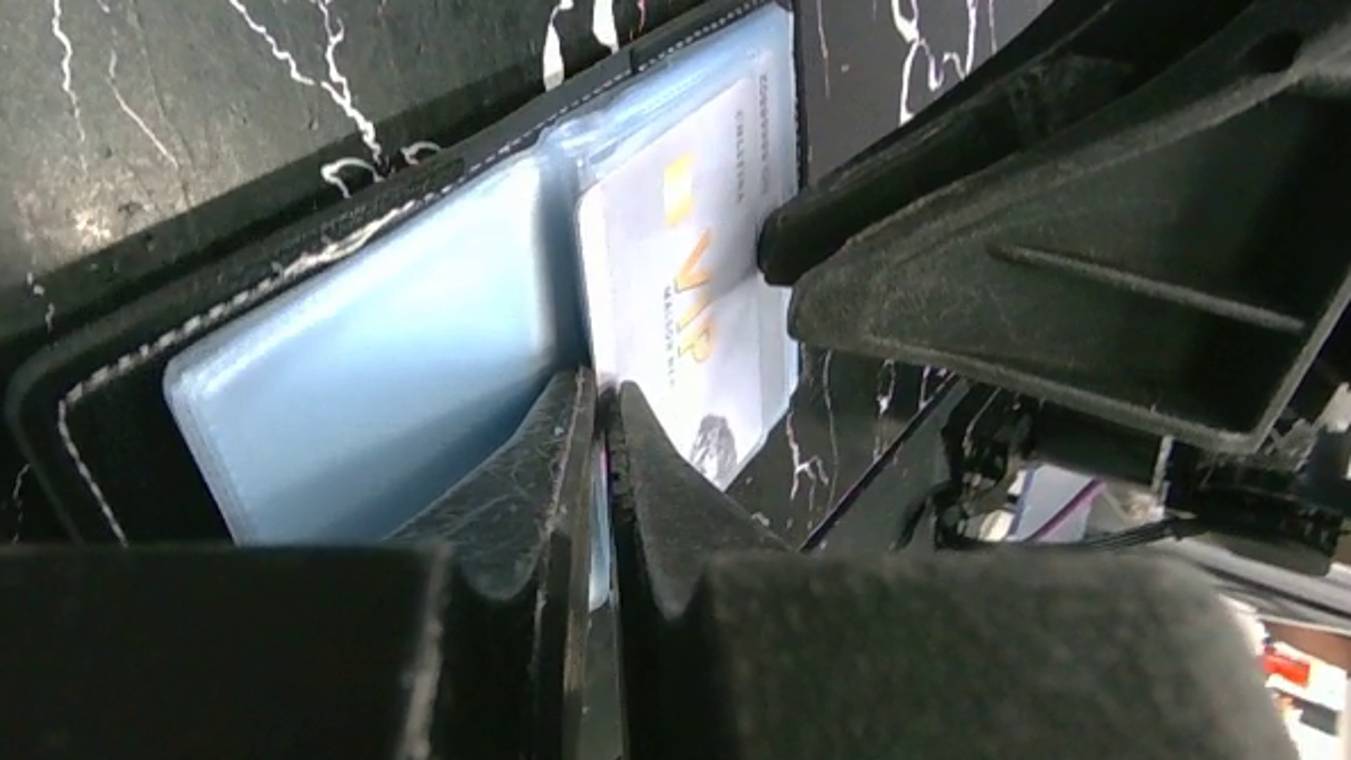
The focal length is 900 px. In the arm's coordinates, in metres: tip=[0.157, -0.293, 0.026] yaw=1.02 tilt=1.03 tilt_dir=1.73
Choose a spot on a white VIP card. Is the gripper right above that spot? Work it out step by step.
White VIP card: pixel (685, 321)
Where the gripper would land: (542, 383)
Offset right in the image ≈ 0.023 m
Offset up in the image ≈ 0.008 m
Image right, in the arm's axes = (cos(yaw), sin(yaw)) = (cos(1.02), sin(1.02)) = (0.523, 0.852)
Image up, in the arm's axes = (-sin(yaw), cos(yaw)) = (-0.852, 0.523)
Move = offset right * image right + offset up * image up = 0.023 * (0.523, 0.852) + 0.008 * (-0.852, 0.523) = (0.005, 0.024) m
Target = tip + move = (0.157, -0.293) + (0.005, 0.024) = (0.162, -0.269) m
Length of the move = sqrt(0.005^2 + 0.024^2) = 0.025 m
Lined up (within 0.02 m)? 0.025 >= 0.02, so no
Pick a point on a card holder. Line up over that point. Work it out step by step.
Card holder: pixel (89, 412)
Where the gripper would land: (542, 383)
Offset right in the image ≈ -0.074 m
Offset up in the image ≈ 0.021 m, after correcting for the viewing angle (in raw pixels, the point is below the landing spot)
Image right, in the arm's axes = (cos(yaw), sin(yaw)) = (cos(1.02), sin(1.02)) = (0.523, 0.852)
Image up, in the arm's axes = (-sin(yaw), cos(yaw)) = (-0.852, 0.523)
Move = offset right * image right + offset up * image up = -0.074 * (0.523, 0.852) + 0.021 * (-0.852, 0.523) = (-0.057, -0.052) m
Target = tip + move = (0.157, -0.293) + (-0.057, -0.052) = (0.100, -0.345) m
Length of the move = sqrt((-0.057)^2 + (-0.052)^2) = 0.077 m
Lined up before moving (within 0.02 m)? 0.077 >= 0.02, so no
